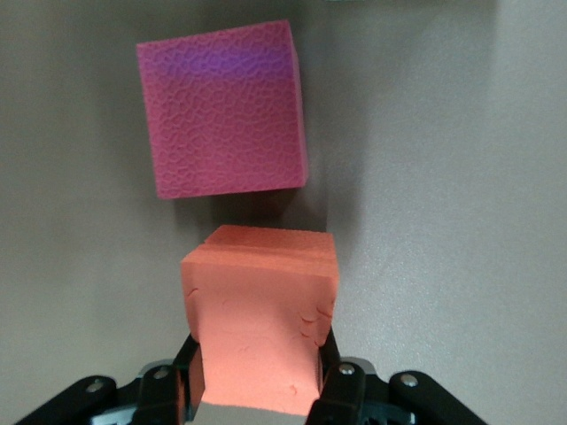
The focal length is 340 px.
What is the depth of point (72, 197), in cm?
20.5
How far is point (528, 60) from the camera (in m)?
0.168
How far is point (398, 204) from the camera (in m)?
0.185
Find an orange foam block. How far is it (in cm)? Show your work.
Position in the image: (260, 285)
Endpoints: (187, 313), (329, 325)
Span in pixels = sqrt((329 - 187)**2 + (325 - 313)**2) = 143 px
True span ~ 5.3 cm
Depth = focal length * true span / span in pixels = 340 * 5.3 / 143 = 12.6 cm
